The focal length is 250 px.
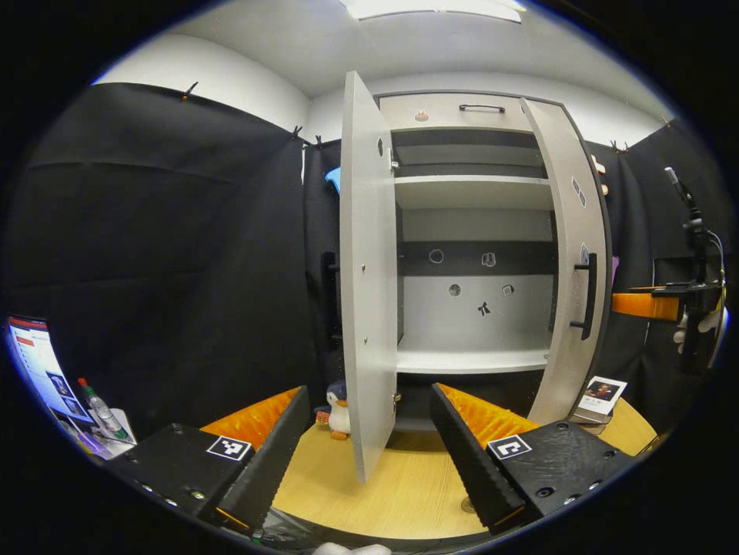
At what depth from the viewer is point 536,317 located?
0.626 meters

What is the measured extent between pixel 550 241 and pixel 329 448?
0.993 meters

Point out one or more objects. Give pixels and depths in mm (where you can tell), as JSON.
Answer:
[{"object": "small red-capped bottle", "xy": [98, 405]}, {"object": "penguin toy", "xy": [339, 408], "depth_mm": 656}, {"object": "monitor", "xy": [36, 363]}, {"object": "photo card", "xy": [603, 391]}, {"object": "white cabinet", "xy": [471, 193], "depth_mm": 496}]

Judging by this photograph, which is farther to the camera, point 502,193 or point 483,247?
point 483,247

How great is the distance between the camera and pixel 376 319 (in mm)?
330

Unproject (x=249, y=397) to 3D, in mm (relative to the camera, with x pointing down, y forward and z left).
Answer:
(509, 761, 457)

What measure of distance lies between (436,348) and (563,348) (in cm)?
32.0

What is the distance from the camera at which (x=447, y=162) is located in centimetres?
61.3

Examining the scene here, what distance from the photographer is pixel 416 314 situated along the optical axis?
708mm

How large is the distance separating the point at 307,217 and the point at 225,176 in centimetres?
45.0

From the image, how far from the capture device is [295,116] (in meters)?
1.208

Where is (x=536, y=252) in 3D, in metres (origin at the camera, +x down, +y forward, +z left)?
(-0.087, 0.612, -0.493)

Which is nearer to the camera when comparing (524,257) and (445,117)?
(445,117)

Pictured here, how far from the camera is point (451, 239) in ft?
2.194

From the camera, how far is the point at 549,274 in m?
0.607

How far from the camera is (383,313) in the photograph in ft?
1.206

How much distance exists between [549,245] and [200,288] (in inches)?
41.86

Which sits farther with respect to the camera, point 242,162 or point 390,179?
point 242,162
